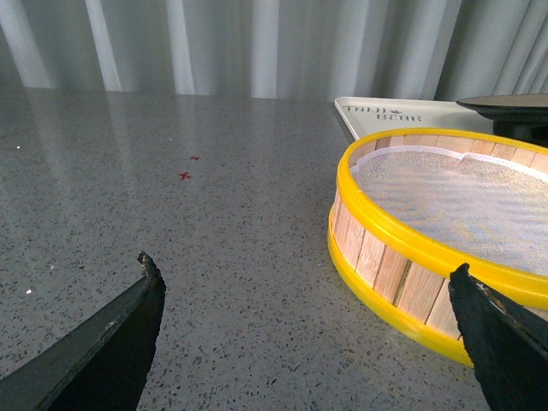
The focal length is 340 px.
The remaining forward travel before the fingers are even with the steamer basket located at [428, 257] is 6.1 cm.
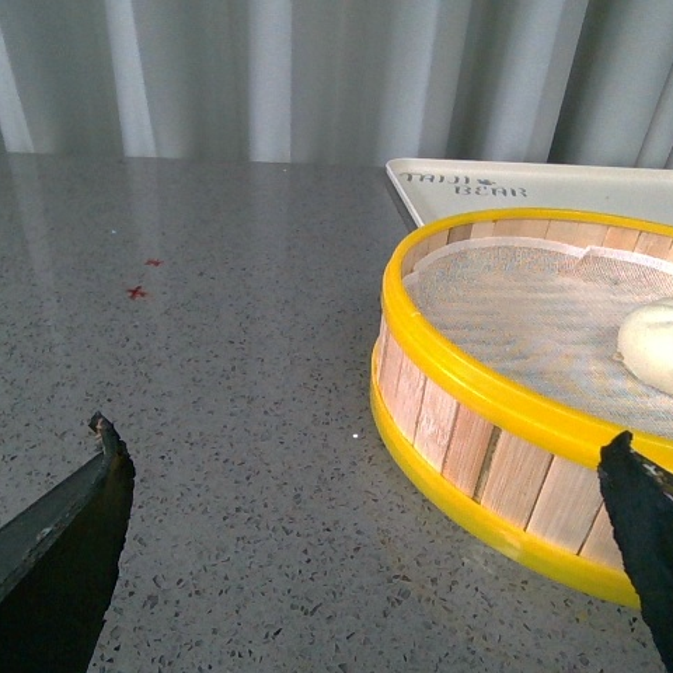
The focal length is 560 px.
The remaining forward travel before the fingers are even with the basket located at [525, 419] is 6.2 cm.
